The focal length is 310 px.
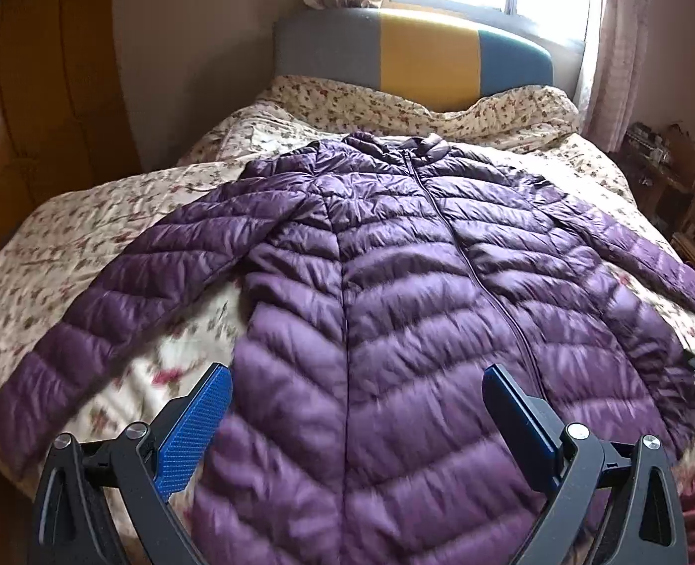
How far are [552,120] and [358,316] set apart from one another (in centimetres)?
123.6

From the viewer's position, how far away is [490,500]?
0.430 ft

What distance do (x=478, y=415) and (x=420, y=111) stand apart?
99.7 centimetres

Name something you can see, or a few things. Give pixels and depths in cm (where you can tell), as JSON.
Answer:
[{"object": "purple quilted puffer jacket", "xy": [407, 308], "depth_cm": 24.2}, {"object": "wooden wardrobe", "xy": [36, 98]}, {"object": "cluttered desk", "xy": [680, 189]}, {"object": "floral bed cover", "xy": [75, 258]}]

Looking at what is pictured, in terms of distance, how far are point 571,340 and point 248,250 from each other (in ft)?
1.072

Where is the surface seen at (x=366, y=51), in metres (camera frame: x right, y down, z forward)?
(0.059, -0.808, 0.847)

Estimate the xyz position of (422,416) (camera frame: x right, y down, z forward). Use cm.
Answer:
(4.7, 8.5, 17.6)

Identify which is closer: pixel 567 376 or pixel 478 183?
pixel 567 376

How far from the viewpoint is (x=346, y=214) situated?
0.343 m

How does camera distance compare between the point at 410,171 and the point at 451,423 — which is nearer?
the point at 451,423

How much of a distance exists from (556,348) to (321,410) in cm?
19.8

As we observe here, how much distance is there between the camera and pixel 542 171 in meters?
0.665

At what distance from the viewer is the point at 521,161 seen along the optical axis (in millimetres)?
713

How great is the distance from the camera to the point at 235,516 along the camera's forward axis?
130 millimetres

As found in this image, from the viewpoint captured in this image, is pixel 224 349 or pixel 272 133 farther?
pixel 272 133

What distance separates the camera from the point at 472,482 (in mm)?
141

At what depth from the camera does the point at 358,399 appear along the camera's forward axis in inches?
7.66

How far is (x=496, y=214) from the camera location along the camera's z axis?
0.380 metres
